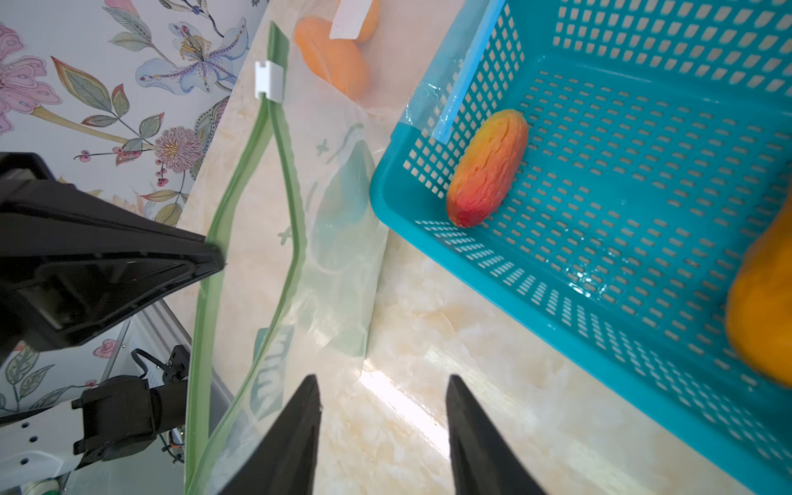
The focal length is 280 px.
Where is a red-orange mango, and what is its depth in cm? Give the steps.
Position in the image: (487, 166)
Edges: (461, 157), (513, 179)
Apparent span = sqrt((513 - 461)^2 + (179 - 157)^2) = 56 px
Physical span: about 5.1 cm
Distance from the camera = focal length * physical span / apparent span = 280 * 5.1 / 56 = 25.5 cm
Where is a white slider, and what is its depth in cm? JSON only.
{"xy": [268, 80], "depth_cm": 13.3}
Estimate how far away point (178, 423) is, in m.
0.422
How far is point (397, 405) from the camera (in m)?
0.310
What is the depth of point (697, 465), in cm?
20.4
